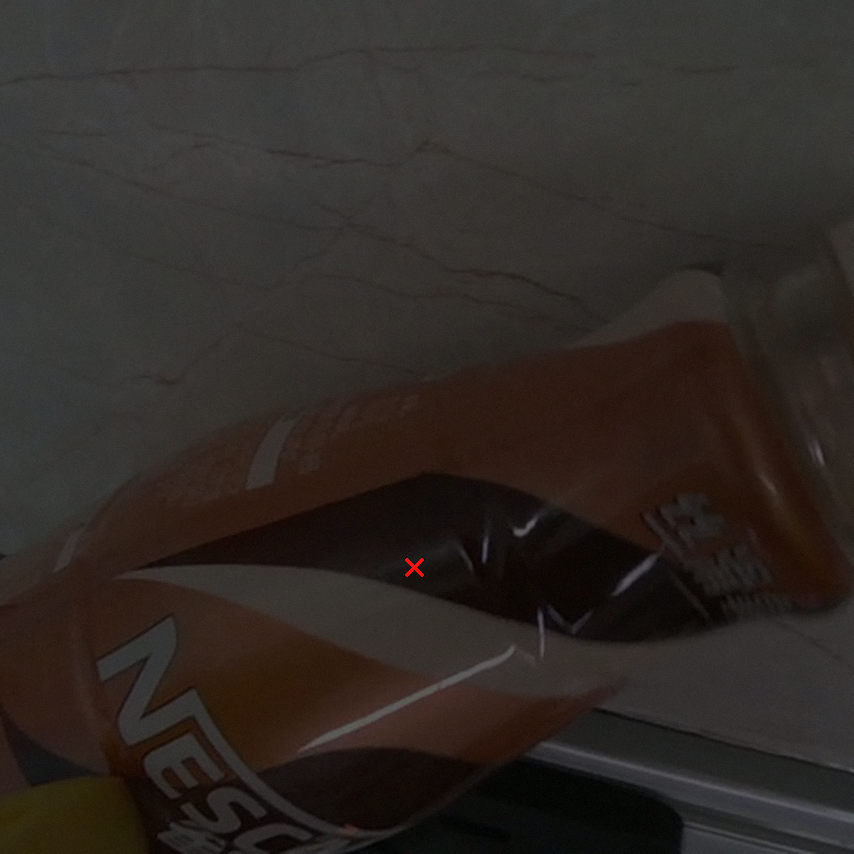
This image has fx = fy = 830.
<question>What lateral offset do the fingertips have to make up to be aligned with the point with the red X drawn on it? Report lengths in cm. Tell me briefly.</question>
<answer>About 1.3 cm to the left, I think.</answer>
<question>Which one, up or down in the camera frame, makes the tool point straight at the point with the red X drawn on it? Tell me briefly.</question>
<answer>Should be up.</answer>
